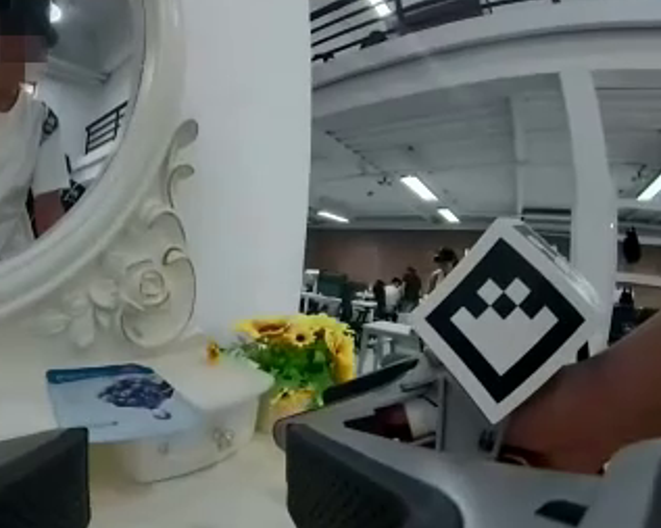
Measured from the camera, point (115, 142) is 28.5 centimeters away.
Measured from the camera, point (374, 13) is 286.7 centimeters away.
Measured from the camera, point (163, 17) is 30.7 centimeters away.
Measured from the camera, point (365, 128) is 339.3 centimeters away.
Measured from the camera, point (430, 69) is 236.3 centimeters away.
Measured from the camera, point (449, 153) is 403.5 centimeters away.
